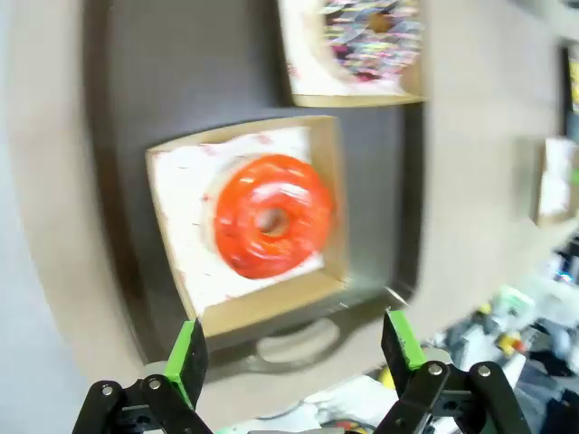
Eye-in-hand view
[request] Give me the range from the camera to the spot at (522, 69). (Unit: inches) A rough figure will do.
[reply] 15 inches
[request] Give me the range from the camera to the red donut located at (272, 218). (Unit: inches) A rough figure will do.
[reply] 10 inches
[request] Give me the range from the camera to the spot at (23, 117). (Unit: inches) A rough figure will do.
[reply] 7 inches
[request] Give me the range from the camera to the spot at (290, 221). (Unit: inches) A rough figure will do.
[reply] 9 inches
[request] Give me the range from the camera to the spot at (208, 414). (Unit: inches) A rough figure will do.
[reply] 12 inches
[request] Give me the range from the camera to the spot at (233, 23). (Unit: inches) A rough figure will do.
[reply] 8 inches
